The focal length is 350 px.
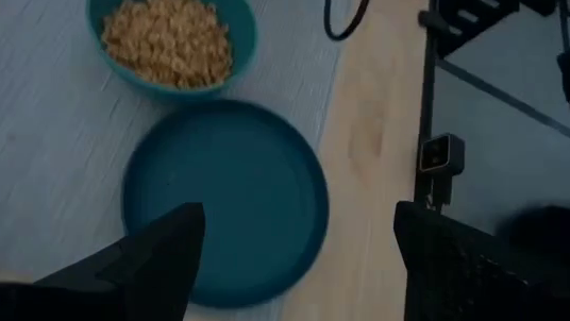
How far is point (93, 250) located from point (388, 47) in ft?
1.515

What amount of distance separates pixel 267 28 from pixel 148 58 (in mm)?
182

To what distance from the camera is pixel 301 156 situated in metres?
0.379

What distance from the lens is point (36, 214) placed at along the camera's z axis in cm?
27.9

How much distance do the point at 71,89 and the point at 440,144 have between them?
1.351ft

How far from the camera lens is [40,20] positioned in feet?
1.065

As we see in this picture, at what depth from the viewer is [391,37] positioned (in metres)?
0.524

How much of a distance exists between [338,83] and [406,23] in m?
0.191

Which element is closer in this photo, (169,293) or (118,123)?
(169,293)

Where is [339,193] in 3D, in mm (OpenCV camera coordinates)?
(63, 39, 405)

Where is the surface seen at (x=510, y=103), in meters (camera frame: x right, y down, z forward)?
(1.307, -0.330, 2.021)

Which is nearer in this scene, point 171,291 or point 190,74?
point 171,291

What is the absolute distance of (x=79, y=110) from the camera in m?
0.315

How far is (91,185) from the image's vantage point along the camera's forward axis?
30.1 centimetres

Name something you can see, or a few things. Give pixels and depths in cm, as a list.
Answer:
- plate (224, 203): 34.1 cm

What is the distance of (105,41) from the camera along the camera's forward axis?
0.299m

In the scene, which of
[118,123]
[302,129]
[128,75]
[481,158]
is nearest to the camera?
[128,75]

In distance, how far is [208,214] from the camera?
330 millimetres
